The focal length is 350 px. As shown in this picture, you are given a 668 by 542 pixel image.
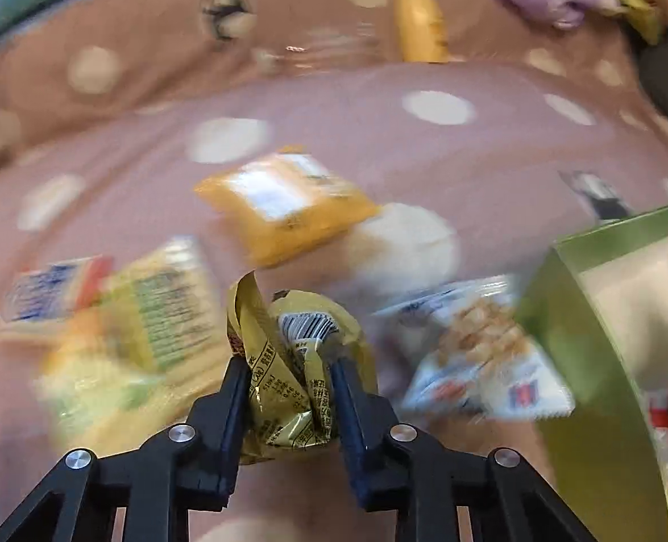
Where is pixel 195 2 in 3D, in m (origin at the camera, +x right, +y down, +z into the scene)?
(-0.169, -0.361, 0.338)

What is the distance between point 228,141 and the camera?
289mm

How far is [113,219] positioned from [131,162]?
0.252ft

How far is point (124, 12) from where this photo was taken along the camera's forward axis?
315mm

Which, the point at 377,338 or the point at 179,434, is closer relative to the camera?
the point at 179,434

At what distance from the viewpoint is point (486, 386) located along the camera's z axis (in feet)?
0.39

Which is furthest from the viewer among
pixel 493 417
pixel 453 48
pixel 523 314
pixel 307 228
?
pixel 453 48

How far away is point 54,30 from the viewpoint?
28.7cm

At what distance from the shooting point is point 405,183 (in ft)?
0.81

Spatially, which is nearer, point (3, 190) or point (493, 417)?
point (493, 417)

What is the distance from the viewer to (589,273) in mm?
158

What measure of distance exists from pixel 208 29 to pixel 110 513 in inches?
19.84

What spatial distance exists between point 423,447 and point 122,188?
0.981ft

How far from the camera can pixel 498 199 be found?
23.6cm

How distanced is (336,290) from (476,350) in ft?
0.30

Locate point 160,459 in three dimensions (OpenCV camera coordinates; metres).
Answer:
(-0.037, 0.042, 0.062)

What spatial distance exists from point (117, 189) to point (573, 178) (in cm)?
40.5

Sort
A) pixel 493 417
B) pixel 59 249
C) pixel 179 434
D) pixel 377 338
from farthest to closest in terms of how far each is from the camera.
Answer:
1. pixel 59 249
2. pixel 377 338
3. pixel 493 417
4. pixel 179 434

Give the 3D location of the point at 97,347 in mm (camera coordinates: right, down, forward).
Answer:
(-118, 39, 145)

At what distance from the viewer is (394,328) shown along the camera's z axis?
0.16 meters

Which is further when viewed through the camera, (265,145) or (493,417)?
(265,145)

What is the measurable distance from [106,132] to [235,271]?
0.30 metres

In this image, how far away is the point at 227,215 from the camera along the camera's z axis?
0.22 metres
